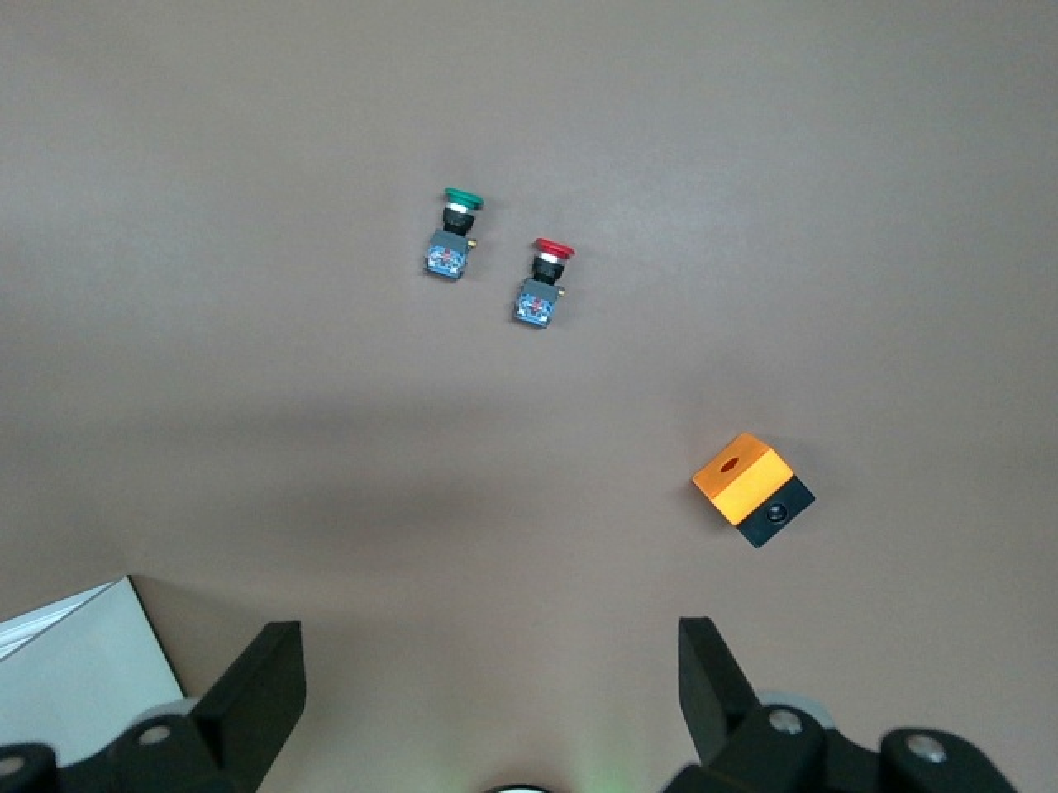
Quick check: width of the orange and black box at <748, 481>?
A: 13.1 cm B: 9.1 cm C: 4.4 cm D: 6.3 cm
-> B
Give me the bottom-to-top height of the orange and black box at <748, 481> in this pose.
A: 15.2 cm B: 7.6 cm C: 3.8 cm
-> B
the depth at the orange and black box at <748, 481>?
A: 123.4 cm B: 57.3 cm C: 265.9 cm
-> B
